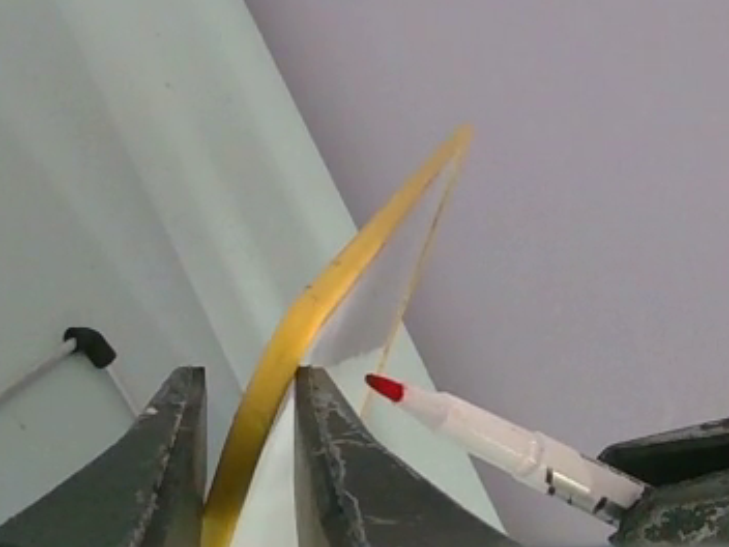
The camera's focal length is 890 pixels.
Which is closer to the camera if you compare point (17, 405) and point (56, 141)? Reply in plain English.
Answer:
The closer one is point (17, 405).
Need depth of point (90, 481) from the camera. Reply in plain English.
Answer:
Approximately 0.091 m.
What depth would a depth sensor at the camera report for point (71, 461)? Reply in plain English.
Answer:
The depth is 0.340 m.
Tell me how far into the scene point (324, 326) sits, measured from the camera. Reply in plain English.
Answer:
Around 0.157 m.
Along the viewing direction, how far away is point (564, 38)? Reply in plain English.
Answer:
0.789 m, roughly.
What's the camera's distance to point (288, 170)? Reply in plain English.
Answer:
Roughly 0.724 m from the viewpoint.
